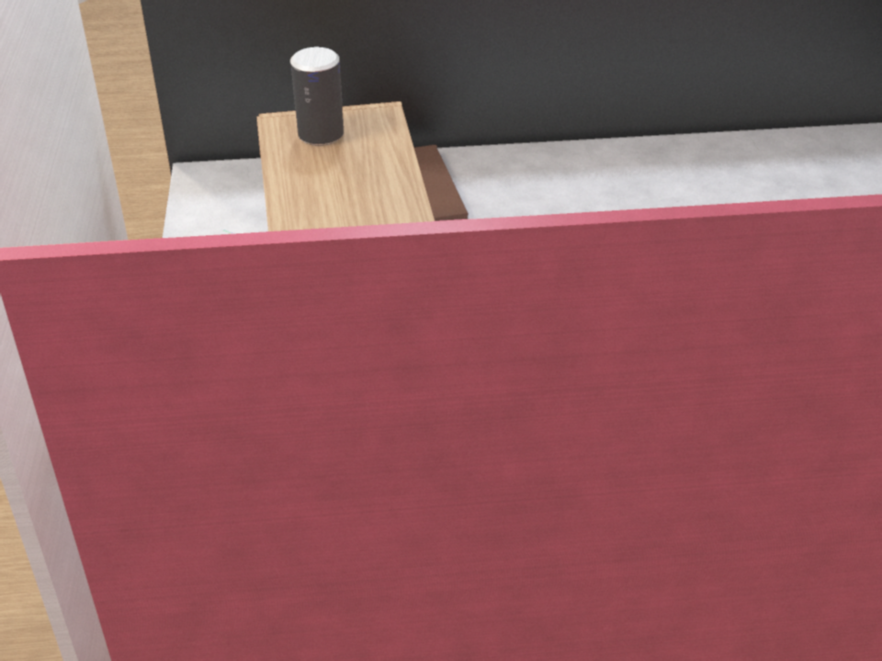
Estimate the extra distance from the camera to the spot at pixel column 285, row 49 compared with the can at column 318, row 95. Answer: 0.47 meters
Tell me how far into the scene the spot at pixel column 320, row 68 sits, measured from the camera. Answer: 1.63 meters
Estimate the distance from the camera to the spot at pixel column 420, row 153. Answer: 2.19 meters
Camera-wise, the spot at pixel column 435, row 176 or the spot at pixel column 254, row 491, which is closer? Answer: The spot at pixel column 254, row 491
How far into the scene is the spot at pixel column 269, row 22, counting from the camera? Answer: 2.08 meters
